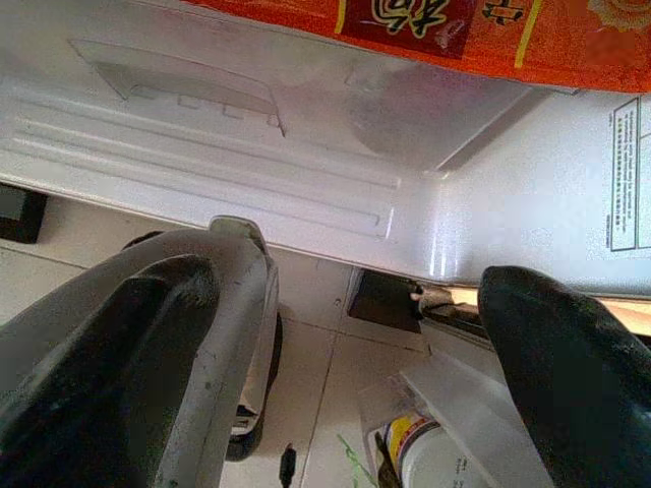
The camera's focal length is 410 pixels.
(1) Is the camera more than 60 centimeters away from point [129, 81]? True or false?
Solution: false
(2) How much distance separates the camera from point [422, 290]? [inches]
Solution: ~20.0 inches
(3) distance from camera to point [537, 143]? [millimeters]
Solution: ~250 millimeters
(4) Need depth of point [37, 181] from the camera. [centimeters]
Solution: ~44.2 centimeters
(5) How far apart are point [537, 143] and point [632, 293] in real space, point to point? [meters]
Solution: ~0.114 meters
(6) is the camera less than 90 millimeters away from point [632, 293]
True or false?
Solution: false
